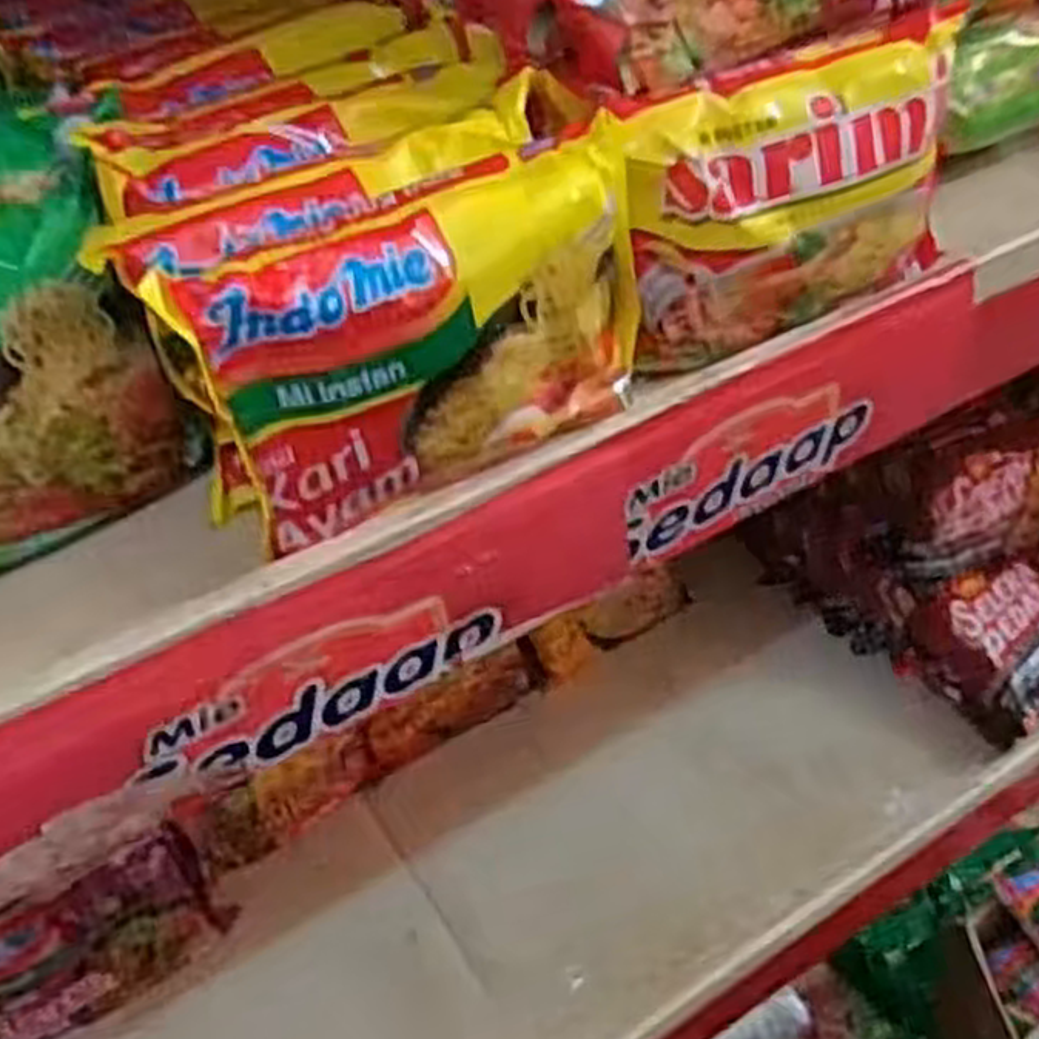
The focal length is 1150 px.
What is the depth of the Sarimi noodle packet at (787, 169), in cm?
37.5
